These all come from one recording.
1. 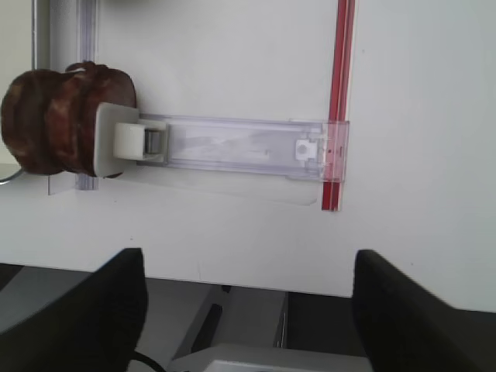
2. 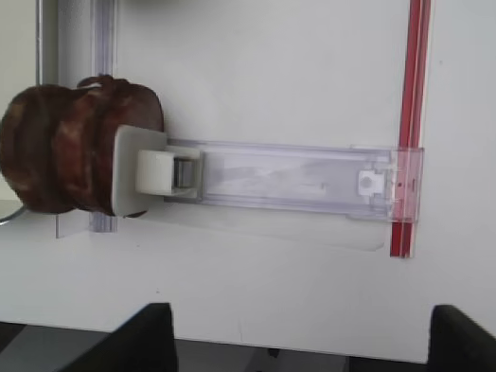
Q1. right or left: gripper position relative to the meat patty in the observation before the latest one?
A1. right

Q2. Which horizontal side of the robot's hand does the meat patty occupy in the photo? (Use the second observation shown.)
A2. left

